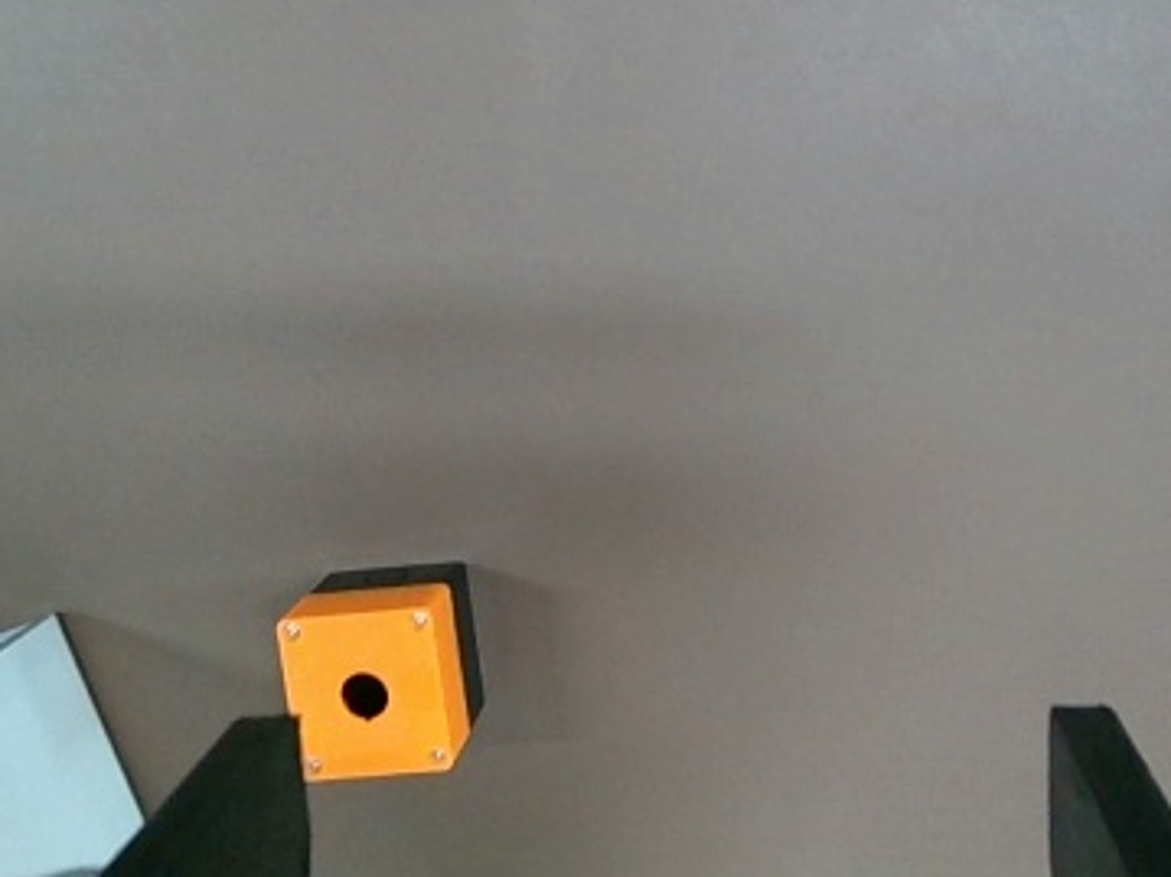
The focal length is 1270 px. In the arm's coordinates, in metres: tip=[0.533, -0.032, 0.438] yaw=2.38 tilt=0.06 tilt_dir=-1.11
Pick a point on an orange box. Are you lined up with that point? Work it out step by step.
Orange box: pixel (380, 647)
Where the gripper would land: (781, 305)
Offset right in the picture ≈ -0.179 m
Offset up in the picture ≈ -0.146 m
Picture right, in the arm's axes = (cos(yaw), sin(yaw)) = (cos(2.38), sin(2.38)) = (-0.724, 0.690)
Picture up, in the arm's axes = (-sin(yaw), cos(yaw)) = (-0.690, -0.724)
Move = offset right × picture right + offset up × picture up = -0.179 × (-0.724, 0.690) + (-0.146) × (-0.690, -0.724) = (0.230, -0.018) m
Target = tip + move = (0.533, -0.032) + (0.230, -0.018) = (0.763, -0.050) m
Length of the move = √(0.230² + (-0.018)²) = 0.231 m
Lined up (within 0.02 m)? 0.231 ≥ 0.02, so no
